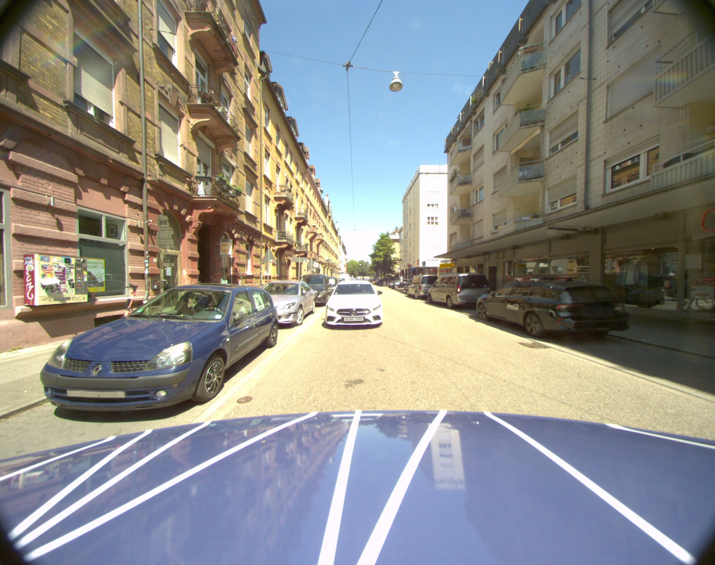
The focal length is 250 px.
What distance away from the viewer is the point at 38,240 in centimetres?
517

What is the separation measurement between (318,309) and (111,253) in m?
8.39

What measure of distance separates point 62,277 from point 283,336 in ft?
15.9

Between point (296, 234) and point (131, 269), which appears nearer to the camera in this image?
point (131, 269)

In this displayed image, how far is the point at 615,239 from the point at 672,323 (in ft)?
11.2

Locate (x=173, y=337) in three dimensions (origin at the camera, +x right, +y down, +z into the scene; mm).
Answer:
(-2363, 665, 3206)

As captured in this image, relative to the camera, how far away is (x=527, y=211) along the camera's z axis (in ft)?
48.6

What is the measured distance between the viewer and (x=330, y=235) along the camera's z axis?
57898mm

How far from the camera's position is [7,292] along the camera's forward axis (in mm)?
4700

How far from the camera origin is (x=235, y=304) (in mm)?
4187

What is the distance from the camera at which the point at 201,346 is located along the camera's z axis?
3.10 m

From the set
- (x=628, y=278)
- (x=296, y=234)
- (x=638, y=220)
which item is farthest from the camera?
(x=296, y=234)

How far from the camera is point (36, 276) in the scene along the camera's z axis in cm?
493

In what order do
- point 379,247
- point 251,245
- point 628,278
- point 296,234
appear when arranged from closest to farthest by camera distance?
1. point 628,278
2. point 251,245
3. point 296,234
4. point 379,247

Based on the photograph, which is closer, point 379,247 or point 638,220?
point 638,220

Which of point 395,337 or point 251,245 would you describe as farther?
point 251,245

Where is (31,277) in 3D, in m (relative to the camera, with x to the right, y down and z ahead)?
(-6.32, -0.15, 4.85)

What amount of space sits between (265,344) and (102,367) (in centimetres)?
279

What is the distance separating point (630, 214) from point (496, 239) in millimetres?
9195

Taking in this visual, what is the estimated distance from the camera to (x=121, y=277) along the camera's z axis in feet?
23.0

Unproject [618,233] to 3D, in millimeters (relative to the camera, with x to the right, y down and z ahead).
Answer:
(9729, -1949, 9419)

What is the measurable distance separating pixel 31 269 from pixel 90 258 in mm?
1488

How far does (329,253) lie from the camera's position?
5708 cm
